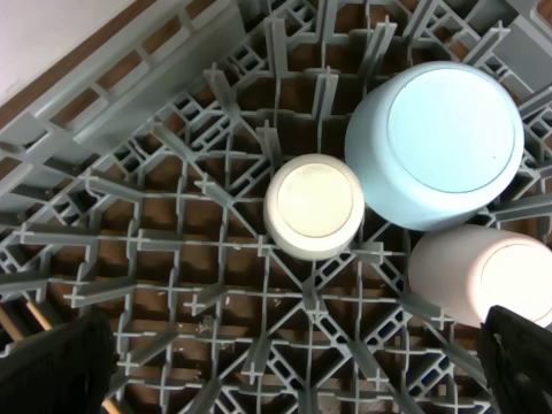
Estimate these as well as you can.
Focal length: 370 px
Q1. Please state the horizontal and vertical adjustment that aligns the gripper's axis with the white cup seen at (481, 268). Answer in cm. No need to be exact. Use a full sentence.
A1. In the gripper's frame, pointing the fingers straight at the white cup seen at (481, 268) calls for a shift of 11 cm right and 5 cm down.

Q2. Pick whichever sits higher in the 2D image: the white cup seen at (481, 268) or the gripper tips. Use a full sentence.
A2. The white cup seen at (481, 268) is higher in the 2D image.

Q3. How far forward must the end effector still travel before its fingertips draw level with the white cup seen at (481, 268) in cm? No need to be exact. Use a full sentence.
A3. The forward distance from the fingertips along the gripper's axis to the white cup seen at (481, 268) is 11 cm.

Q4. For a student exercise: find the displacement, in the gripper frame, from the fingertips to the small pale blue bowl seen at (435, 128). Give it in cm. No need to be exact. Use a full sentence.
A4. The gripper-frame move from the fingertips to the small pale blue bowl seen at (435, 128) is 9 cm right, 2 cm up and 16 cm forward.

